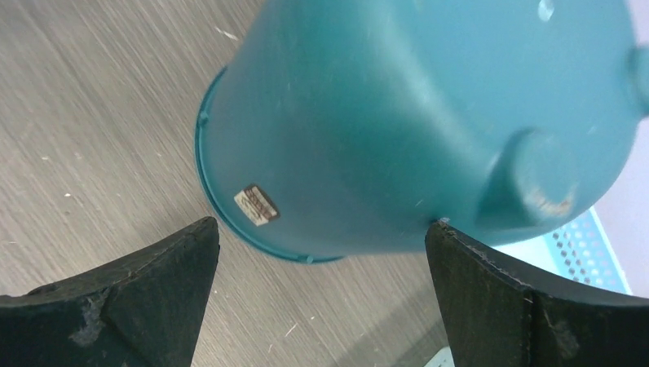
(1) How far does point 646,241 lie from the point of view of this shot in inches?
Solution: 19.4 inches
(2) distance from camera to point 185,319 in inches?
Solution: 4.6 inches
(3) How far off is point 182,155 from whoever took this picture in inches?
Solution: 13.1 inches
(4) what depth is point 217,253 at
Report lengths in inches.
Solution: 5.9 inches
